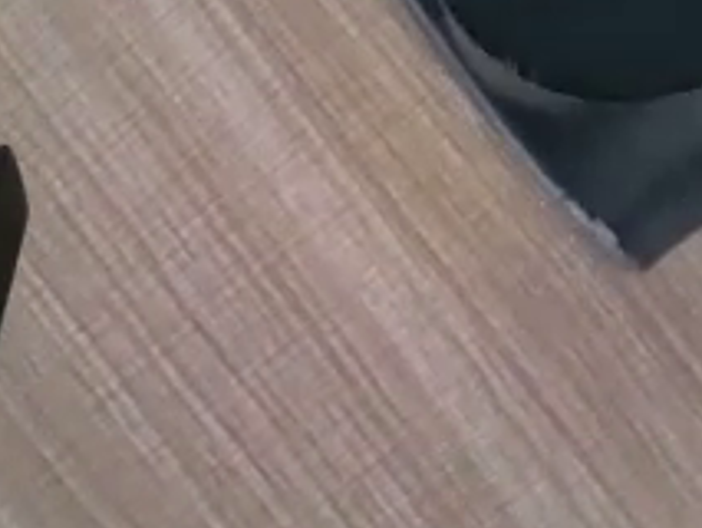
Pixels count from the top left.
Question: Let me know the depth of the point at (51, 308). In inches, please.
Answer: 8.7

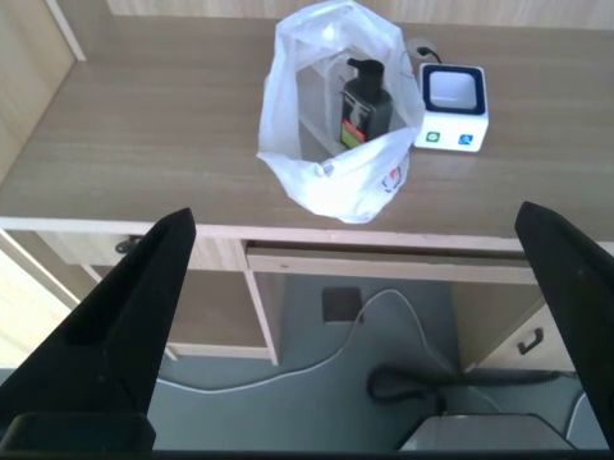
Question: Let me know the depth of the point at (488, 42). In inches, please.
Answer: 29.4

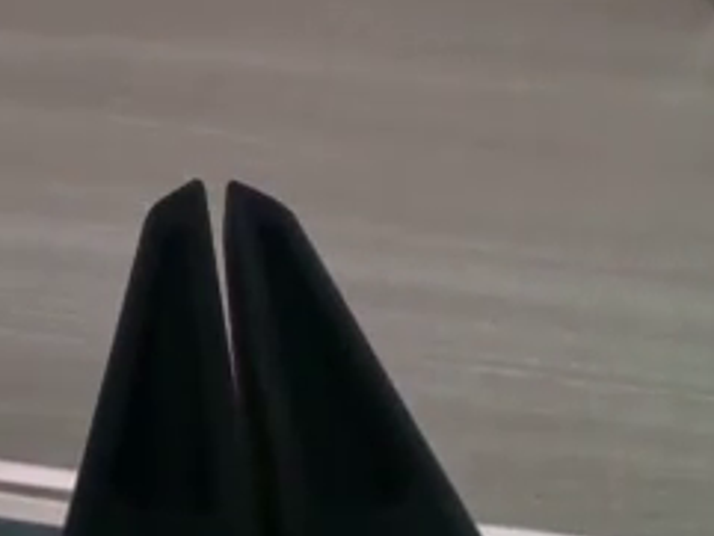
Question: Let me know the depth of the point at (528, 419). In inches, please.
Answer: 18.9

